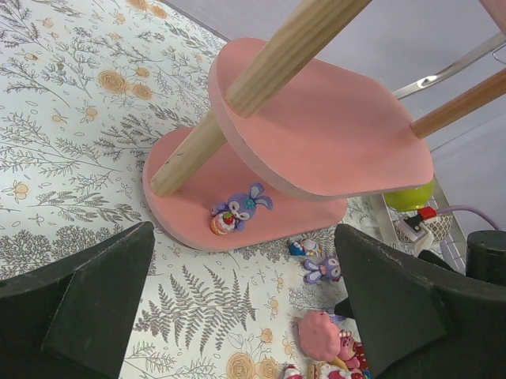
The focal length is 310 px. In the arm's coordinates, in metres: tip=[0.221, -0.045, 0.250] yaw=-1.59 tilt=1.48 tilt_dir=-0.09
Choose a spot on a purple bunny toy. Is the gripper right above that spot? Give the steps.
Purple bunny toy: at (231, 213)
Where the gripper would land: (108, 312)
Error right in the image ≈ 0.099 m
Error up in the image ≈ 0.116 m
Image right, in the arm's axes = (cos(yaw), sin(yaw)) = (cos(-1.59), sin(-1.59)) = (-0.019, -1.000)
Image up, in the arm's axes = (-sin(yaw), cos(yaw)) = (1.000, -0.019)
Move = error right × image right + error up × image up = 0.099 × (-0.019, -1.000) + 0.116 × (1.000, -0.019) = (0.114, -0.101) m
Target = tip + move = (0.221, -0.045) + (0.114, -0.101) = (0.335, -0.146) m
Distance to move = √(0.114² + (-0.101)²) = 0.152 m
Lined up (within 0.02 m)? 0.152 ≥ 0.02, so no
